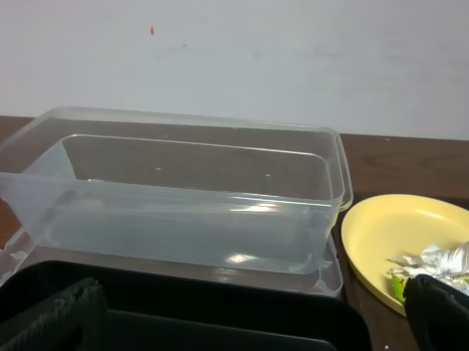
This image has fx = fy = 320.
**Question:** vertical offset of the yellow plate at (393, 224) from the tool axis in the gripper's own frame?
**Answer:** Down by 5.5 inches.

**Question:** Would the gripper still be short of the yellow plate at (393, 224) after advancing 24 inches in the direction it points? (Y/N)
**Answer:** N.

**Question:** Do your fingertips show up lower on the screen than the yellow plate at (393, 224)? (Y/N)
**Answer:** Y.

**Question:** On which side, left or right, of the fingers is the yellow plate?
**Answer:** Right.

